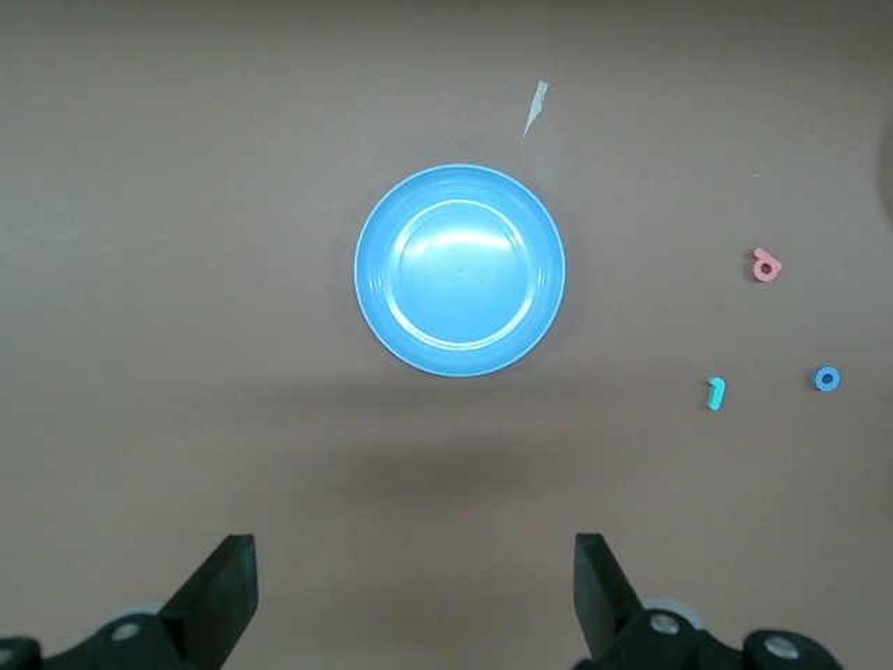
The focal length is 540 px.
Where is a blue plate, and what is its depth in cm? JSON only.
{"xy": [461, 251], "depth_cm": 52.2}
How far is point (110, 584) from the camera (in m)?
0.56
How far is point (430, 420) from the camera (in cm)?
54.3
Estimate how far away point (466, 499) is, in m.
0.55
